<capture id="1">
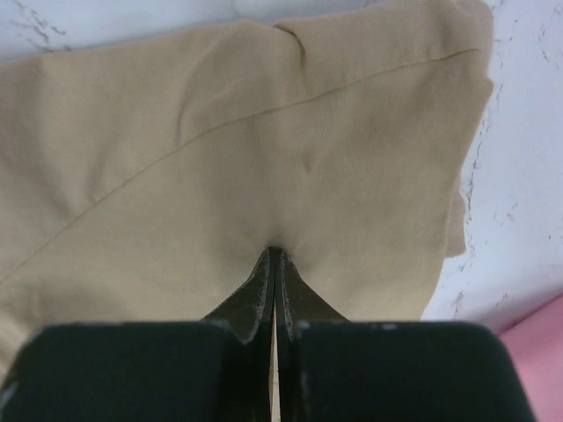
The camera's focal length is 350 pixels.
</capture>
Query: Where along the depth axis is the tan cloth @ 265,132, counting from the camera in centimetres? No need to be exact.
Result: Roughly 13 cm
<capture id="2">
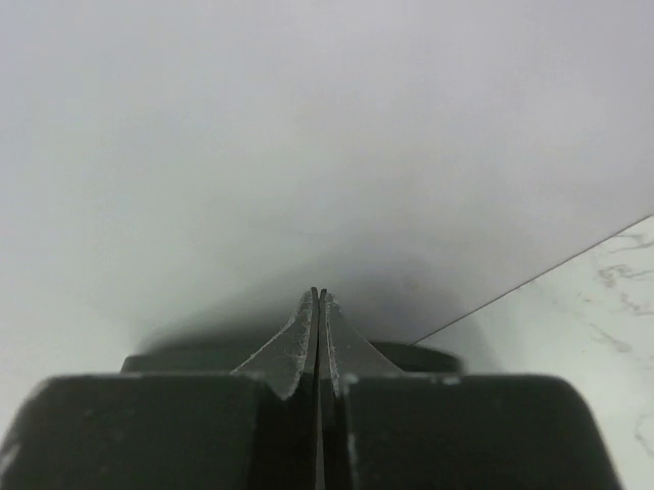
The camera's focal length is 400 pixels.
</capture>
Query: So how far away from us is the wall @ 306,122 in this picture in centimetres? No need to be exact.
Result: Roughly 15 cm
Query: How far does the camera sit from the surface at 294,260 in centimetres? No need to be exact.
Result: Roughly 21 cm
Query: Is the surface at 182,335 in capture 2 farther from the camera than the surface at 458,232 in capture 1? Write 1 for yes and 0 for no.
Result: 1
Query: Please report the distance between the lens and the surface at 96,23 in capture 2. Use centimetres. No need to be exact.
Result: Roughly 11 cm
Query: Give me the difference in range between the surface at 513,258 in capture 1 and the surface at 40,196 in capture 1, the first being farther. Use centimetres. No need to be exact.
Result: Roughly 6 cm
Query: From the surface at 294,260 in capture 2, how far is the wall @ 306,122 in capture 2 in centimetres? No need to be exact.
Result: Roughly 8 cm
